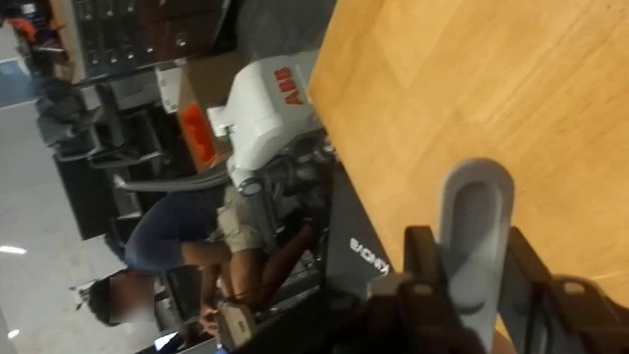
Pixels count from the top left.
(1) Order the point at (361, 211) and the point at (254, 218) by distance to the camera: which is closest?
a. the point at (254, 218)
b. the point at (361, 211)
Solution: b. the point at (361, 211)
(2) What's the range from the camera to the point at (178, 27)?
a. 1.62 meters
b. 3.11 meters
c. 5.94 meters
Solution: b. 3.11 meters
(3) Depth comparison between the point at (261, 202) and the point at (425, 183): which is farther?
a. the point at (261, 202)
b. the point at (425, 183)
Solution: a. the point at (261, 202)
